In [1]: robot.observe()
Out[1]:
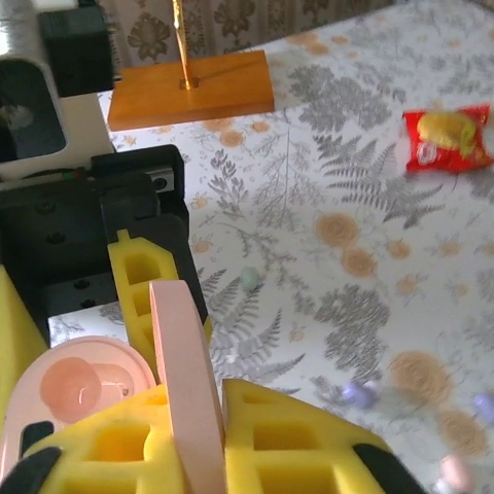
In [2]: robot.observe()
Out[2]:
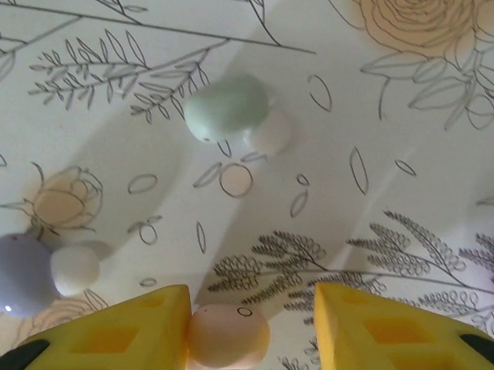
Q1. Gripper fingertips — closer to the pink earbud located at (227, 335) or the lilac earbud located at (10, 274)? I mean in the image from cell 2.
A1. pink earbud

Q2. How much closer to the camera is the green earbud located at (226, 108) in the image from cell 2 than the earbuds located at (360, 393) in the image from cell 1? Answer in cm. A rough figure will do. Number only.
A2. 19

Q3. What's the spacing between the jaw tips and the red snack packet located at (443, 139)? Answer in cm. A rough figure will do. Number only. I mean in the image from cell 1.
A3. 41

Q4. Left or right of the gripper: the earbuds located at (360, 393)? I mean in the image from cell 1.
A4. right

